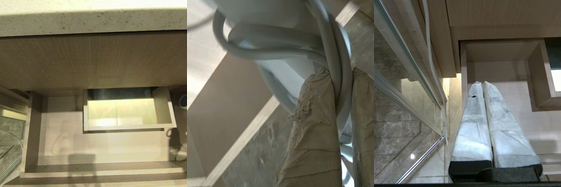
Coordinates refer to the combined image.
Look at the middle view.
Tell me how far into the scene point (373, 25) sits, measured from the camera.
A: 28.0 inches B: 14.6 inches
B: 14.6 inches
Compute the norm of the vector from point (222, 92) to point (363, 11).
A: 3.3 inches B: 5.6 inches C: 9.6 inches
C: 9.6 inches
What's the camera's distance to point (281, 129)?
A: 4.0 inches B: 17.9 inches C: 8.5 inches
B: 17.9 inches
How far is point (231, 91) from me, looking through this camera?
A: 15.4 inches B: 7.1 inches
A: 15.4 inches
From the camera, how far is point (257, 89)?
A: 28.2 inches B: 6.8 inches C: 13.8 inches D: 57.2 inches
C: 13.8 inches
